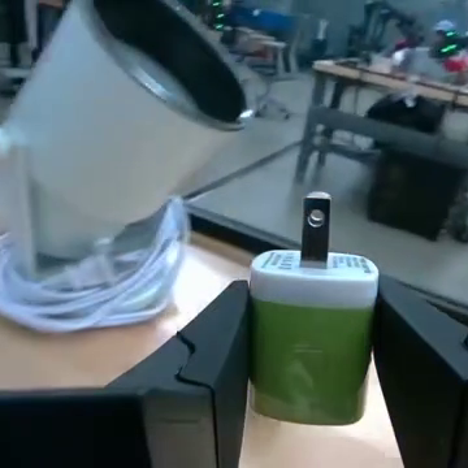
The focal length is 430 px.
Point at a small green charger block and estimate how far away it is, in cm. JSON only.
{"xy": [313, 300], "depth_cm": 9.1}
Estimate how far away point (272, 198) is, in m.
2.776
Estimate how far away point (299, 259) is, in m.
0.101
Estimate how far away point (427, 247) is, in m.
2.567
